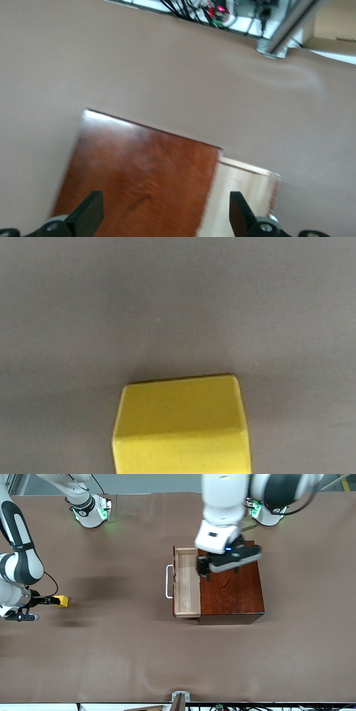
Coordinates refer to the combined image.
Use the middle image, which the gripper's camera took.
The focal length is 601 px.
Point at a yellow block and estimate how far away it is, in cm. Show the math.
Location: (185, 462)
Edge pixels: (115, 470), (251, 457)
Apparent size = sqrt((251 - 115)^2 + (470 - 457)^2) = 137 px
Real size: about 5.0 cm
Depth = focal length * real size / apparent size = 601 * 5.0 / 137 = 21.9 cm
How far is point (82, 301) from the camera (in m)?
0.251
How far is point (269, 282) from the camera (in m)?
0.246
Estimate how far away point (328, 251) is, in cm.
24.1
